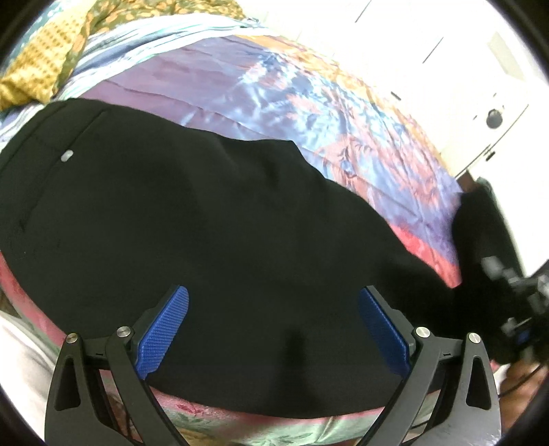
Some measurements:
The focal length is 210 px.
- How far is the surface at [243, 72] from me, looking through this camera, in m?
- around 0.374 m
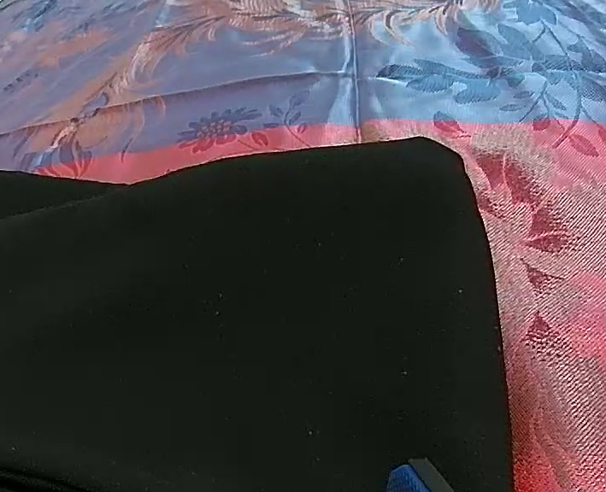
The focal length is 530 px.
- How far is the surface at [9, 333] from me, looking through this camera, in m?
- around 0.169 m
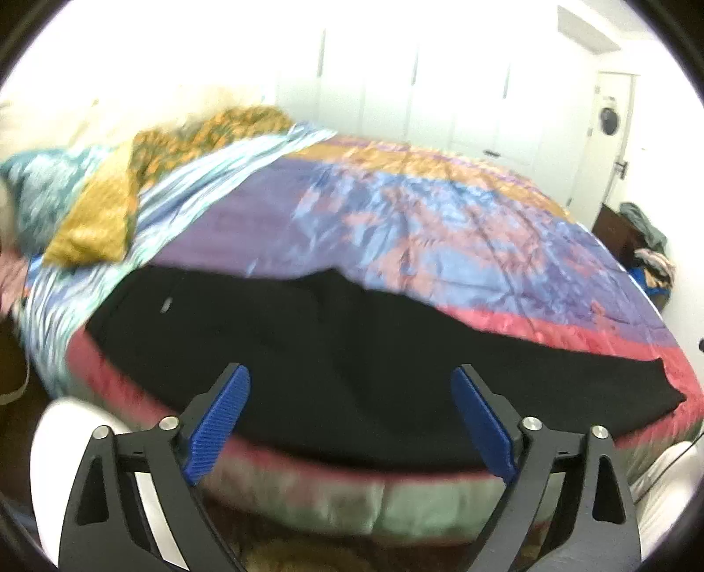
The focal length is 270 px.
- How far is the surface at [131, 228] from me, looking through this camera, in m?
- around 0.414 m
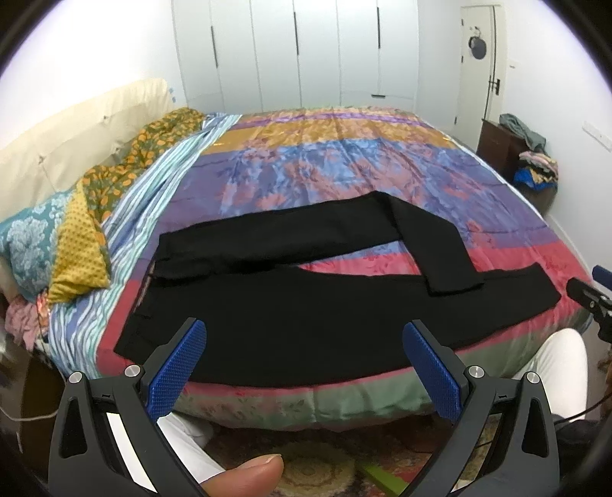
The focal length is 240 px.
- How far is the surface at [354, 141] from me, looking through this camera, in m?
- around 0.947 m
